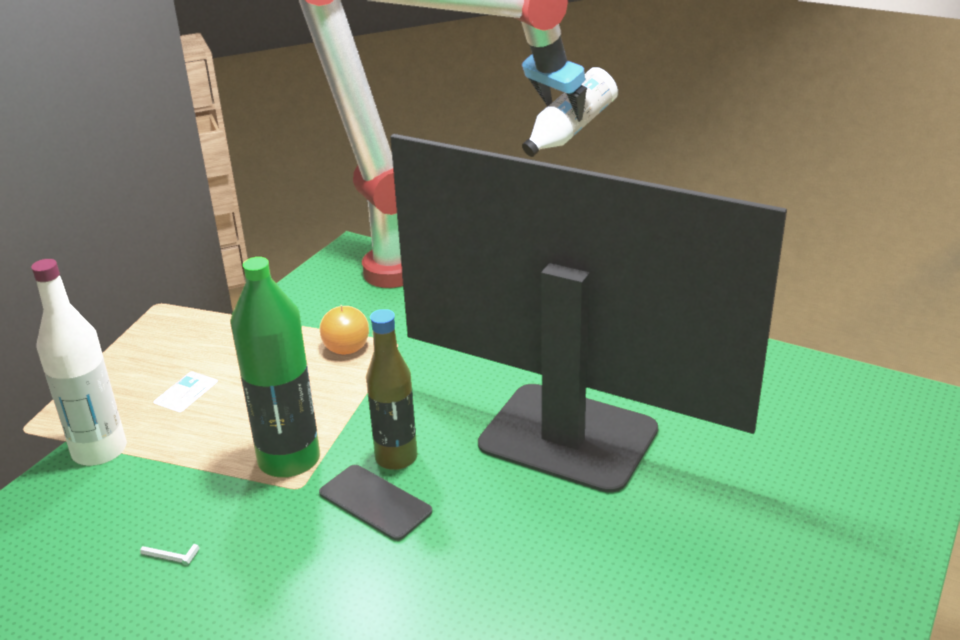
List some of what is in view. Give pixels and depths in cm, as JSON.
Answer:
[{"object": "bottle", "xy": [390, 397], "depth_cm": 137.7}]

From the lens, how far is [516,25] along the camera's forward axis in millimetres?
5066

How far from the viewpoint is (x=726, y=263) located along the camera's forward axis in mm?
1224

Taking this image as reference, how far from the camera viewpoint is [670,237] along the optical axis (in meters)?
1.242

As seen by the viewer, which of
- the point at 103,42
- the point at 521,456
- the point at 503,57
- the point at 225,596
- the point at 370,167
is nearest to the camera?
the point at 225,596

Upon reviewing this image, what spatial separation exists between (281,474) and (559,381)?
0.397 metres

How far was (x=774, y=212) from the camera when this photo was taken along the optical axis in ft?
3.818

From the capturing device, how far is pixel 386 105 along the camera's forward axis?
4.271 m

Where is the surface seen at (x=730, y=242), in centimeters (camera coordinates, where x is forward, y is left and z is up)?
(120.8, -28.6, 8.9)

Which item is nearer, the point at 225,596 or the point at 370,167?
the point at 225,596

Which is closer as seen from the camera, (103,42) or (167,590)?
(167,590)

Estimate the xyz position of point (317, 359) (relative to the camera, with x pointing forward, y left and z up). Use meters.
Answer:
(1.668, 0.256, -0.062)

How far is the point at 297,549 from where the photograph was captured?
1325 mm

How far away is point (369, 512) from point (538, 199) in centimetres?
45.5

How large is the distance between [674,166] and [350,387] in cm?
237.1

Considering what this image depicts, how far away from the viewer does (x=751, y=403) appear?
4.289ft

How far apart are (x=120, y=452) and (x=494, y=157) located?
67.8cm

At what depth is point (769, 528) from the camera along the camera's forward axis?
132.9cm
